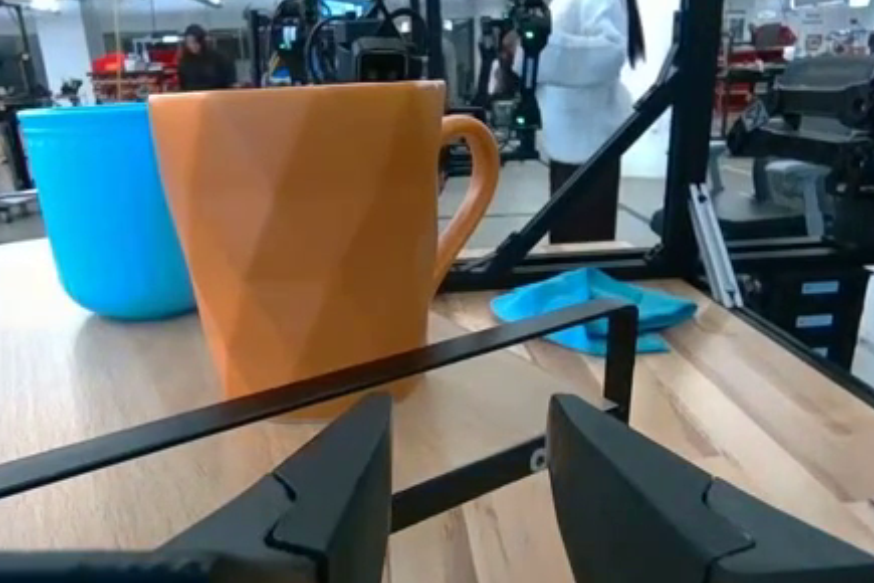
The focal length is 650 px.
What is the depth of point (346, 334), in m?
0.19
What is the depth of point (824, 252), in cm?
79.5
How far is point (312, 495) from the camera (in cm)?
6.9
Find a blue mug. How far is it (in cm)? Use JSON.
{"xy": [89, 145], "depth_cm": 26.8}
